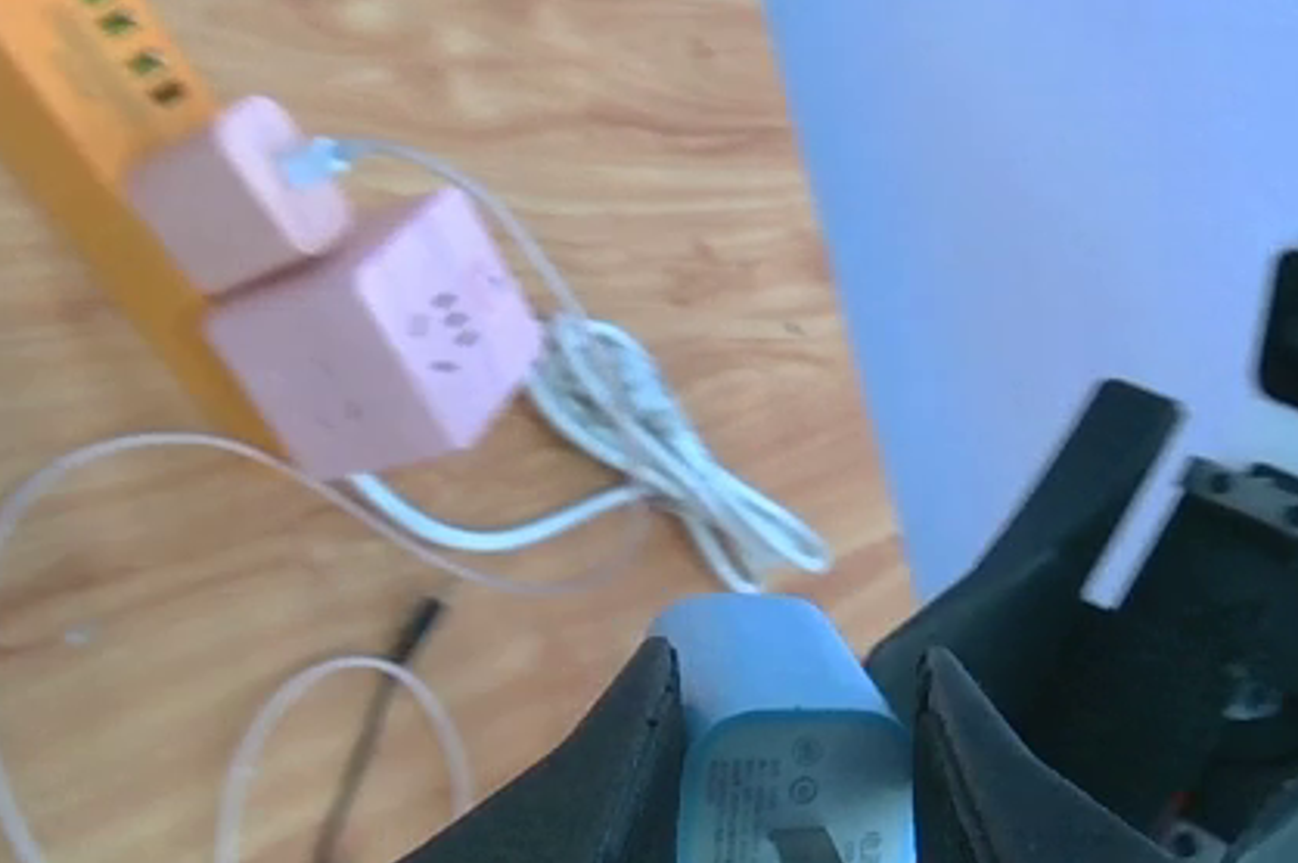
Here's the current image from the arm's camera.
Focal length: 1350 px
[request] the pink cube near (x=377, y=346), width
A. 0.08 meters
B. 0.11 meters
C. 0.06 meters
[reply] A. 0.08 meters
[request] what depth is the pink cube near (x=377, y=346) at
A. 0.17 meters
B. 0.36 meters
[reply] B. 0.36 meters
